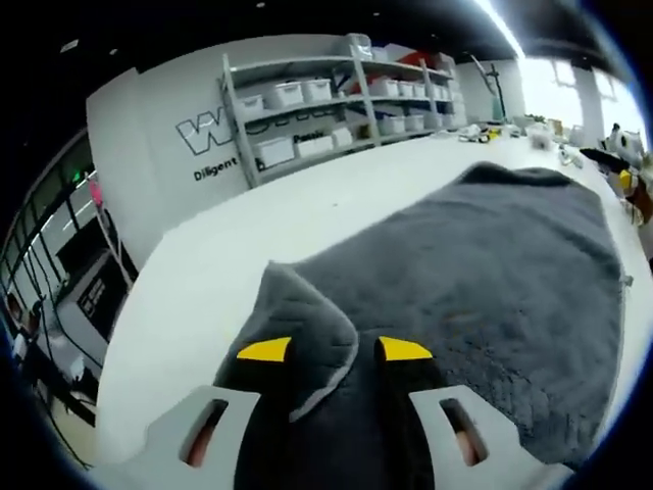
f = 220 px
viewer distance to the point at column 452, row 123 ... 3216 mm
viewer distance to the grey towel at column 480, row 265 ... 165 mm
viewer distance to the white table at column 224, row 265 ... 300 mm
viewer distance to the point at column 193, row 179 ... 1969 mm
viewer distance to the point at column 395, row 290 ... 173 mm
viewer distance to the point at column 343, row 349 ... 131 mm
the grey towel at column 480, row 265 ↔ the white table at column 224, row 265 distance ... 327 mm
the point at column 222, row 258 vs the point at column 329, row 322 depth delta ... 180 mm
